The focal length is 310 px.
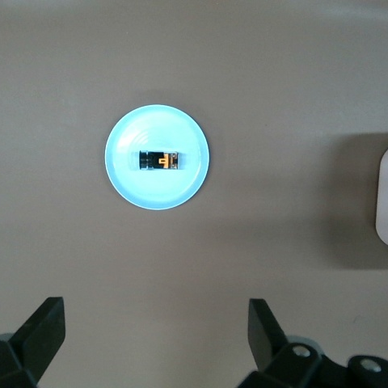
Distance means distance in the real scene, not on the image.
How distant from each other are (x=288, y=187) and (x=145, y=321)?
378 millimetres

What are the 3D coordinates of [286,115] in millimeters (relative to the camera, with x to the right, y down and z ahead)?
(166, -141, 575)

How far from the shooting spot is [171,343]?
2.028ft

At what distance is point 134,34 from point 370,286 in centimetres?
64.5

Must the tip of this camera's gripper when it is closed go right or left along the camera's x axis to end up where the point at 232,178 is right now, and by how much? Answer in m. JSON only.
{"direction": "right", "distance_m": 0.090}

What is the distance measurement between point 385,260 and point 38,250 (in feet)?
2.188

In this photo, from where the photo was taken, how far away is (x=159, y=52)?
55.0 centimetres

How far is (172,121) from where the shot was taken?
1.834 ft

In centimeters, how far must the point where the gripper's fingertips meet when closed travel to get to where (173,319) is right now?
48.6

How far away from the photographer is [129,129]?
557mm

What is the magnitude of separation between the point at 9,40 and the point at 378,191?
0.715 meters

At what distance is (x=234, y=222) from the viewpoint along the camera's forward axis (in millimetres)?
594

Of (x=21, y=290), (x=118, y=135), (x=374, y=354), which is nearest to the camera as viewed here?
(x=118, y=135)

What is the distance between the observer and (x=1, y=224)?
1.882ft

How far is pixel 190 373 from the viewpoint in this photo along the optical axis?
0.628 meters

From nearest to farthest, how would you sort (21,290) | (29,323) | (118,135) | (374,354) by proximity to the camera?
1. (29,323)
2. (118,135)
3. (21,290)
4. (374,354)

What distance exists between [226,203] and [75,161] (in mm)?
290

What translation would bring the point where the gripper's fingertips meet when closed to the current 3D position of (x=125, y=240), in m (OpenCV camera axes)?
(-0.110, 0.024, 0.426)

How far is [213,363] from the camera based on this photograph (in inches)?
24.70

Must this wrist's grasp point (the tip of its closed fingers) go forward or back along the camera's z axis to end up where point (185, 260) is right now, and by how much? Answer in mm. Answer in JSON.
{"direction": "forward", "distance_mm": 436}

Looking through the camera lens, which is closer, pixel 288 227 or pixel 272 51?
pixel 272 51

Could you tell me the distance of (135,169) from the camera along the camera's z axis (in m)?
0.570

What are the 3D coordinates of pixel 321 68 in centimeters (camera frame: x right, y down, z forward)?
(22.6, -22.3, 56.7)

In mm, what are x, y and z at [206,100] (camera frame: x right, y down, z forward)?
(22, -167, 565)

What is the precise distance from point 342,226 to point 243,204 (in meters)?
0.193

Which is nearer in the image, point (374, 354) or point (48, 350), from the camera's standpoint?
point (48, 350)

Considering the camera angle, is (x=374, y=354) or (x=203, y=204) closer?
(x=203, y=204)
